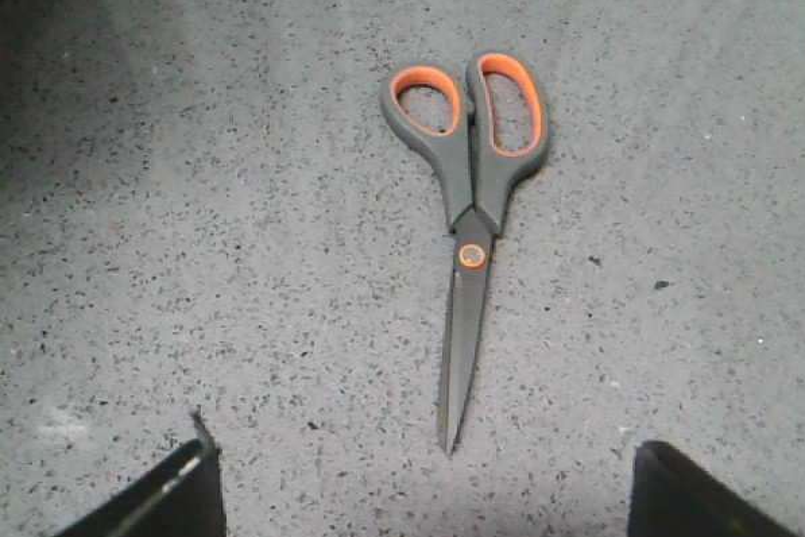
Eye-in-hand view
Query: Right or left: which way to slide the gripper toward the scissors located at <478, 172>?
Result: Pretty sure it's right.
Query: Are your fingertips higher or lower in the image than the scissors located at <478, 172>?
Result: In the image, the fingertips appear lower than the scissors located at <478, 172>.
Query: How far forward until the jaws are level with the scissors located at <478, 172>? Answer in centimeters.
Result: Roughly 19cm ahead of the tips.
